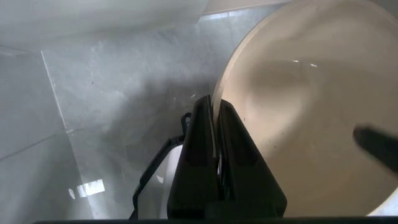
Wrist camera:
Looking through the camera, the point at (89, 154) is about 26 inches away.
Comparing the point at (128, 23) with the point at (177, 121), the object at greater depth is the point at (177, 121).
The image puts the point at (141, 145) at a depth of 26 inches.
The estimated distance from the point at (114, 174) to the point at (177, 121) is 11 inches.
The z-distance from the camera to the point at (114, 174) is 27 inches.
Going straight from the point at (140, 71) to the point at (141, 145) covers 9 inches.
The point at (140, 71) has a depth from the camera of 25 inches.
